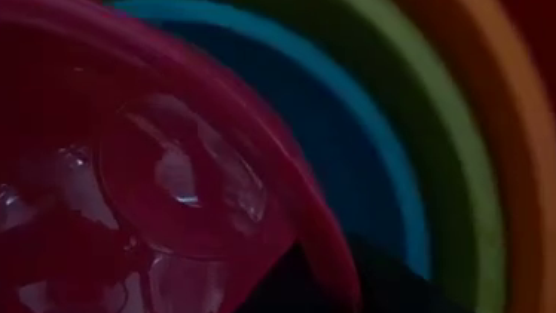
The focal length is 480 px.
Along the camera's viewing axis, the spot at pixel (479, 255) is 11.2 centimetres out.
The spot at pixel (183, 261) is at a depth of 12.3 centimetres.
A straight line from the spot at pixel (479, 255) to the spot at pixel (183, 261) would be 7.3 centimetres long.
